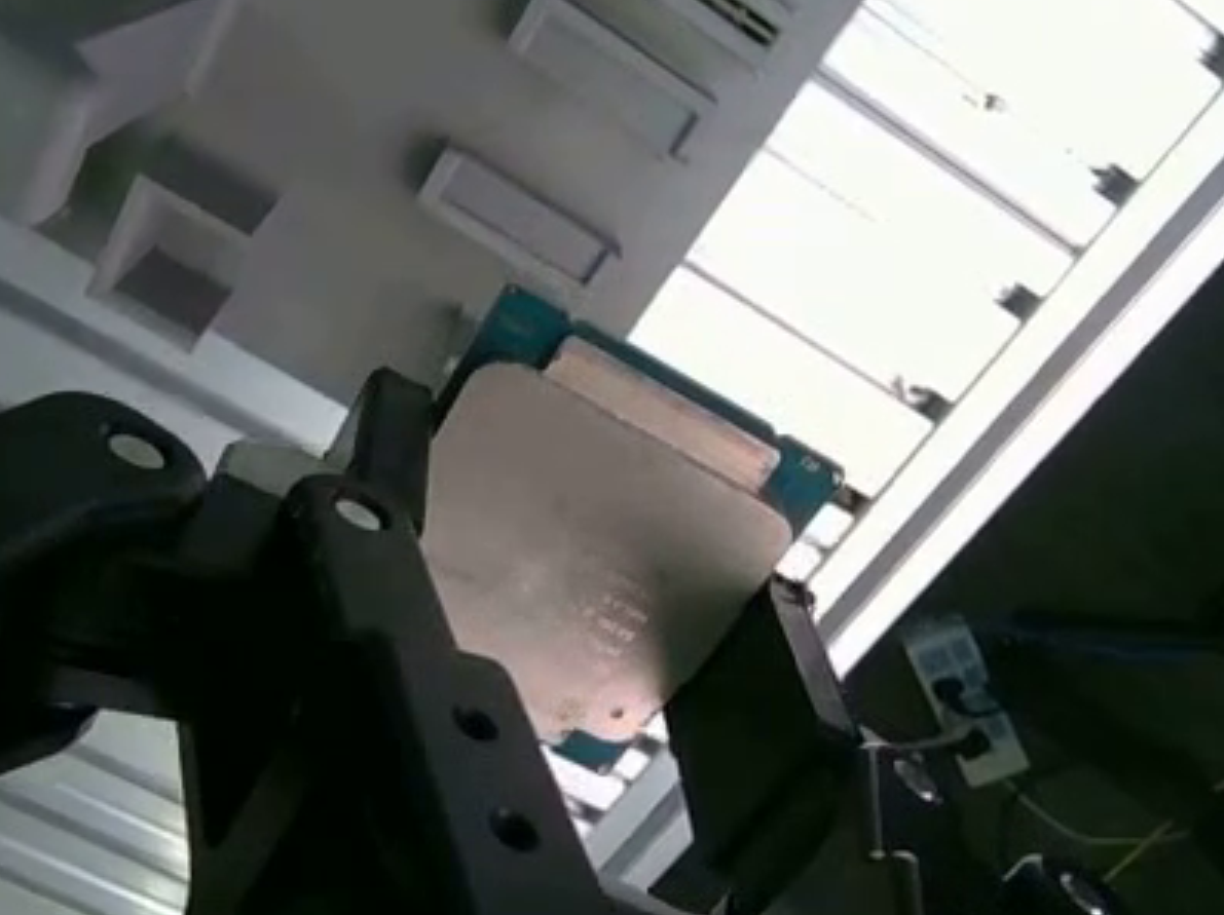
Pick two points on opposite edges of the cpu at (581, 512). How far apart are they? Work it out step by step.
Real span ≈ 4.4 cm
Endpoints: (439, 396), (725, 631)
Apparent span = sqrt((725 - 439)^2 + (631 - 396)^2) = 370 px
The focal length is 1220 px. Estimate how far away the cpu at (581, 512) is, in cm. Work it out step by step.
Depth = focal length * real span / apparent span = 1220 * 4.4 / 370 = 14.5 cm
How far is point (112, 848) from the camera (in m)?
0.495
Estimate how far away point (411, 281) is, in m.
0.362
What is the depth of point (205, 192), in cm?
33.8
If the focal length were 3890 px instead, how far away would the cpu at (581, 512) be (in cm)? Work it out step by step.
Depth = focal length * real span / apparent span = 3890 * 4.4 / 370 = 46.3 cm
